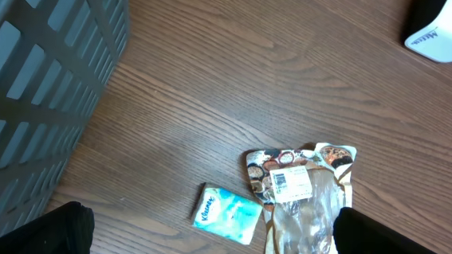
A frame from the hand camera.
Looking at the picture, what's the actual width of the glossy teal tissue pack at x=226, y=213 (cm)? 5.1
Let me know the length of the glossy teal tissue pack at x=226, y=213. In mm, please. 75
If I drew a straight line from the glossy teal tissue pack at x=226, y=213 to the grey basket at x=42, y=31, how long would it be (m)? 0.259
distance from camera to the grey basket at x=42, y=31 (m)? 0.125
